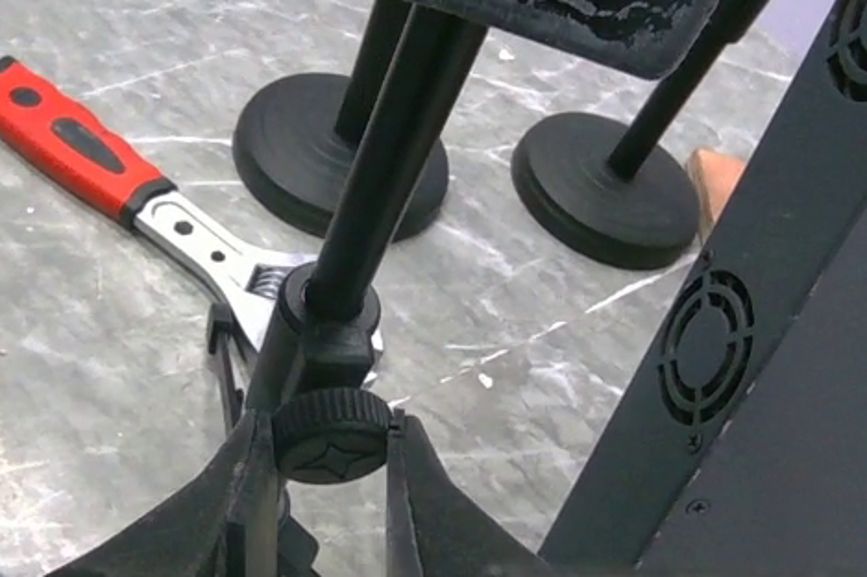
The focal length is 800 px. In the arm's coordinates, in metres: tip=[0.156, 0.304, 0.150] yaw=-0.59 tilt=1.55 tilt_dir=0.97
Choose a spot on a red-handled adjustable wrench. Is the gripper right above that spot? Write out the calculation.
Red-handled adjustable wrench: pixel (65, 141)
Going straight down, the gripper lands at: (336, 437)
Error right in the image ≈ -0.099 m
Error up in the image ≈ 0.206 m
Image right, in the arm's axes = (cos(yaw), sin(yaw)) = (cos(-0.59), sin(-0.59)) = (0.831, -0.556)
Image up, in the arm's axes = (-sin(yaw), cos(yaw)) = (0.556, 0.831)
Move = error right × image right + error up × image up = -0.099 × (0.831, -0.556) + 0.206 × (0.556, 0.831) = (0.032, 0.226) m
New position = tip + move = (0.156, 0.304) + (0.032, 0.226) = (0.188, 0.530) m
Distance to move = √(0.032² + 0.226²) = 0.228 m
Lined up (within 0.02 m)? 0.228 ≥ 0.02, so no
